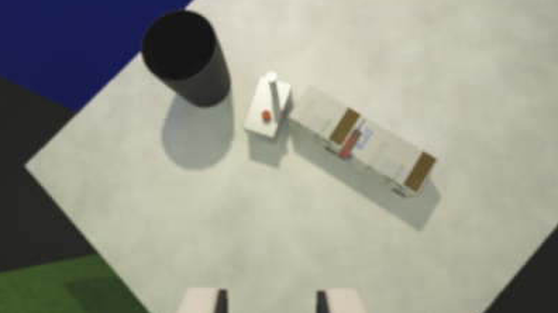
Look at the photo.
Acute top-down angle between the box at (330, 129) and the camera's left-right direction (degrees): 33°
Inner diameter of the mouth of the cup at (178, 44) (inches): 3in
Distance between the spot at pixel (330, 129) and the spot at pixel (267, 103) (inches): 3in
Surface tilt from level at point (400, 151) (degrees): 0°
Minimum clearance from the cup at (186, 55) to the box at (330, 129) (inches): 3in
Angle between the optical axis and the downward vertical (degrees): 10°
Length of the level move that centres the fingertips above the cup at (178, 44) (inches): 9in
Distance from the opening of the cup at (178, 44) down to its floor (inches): 4in
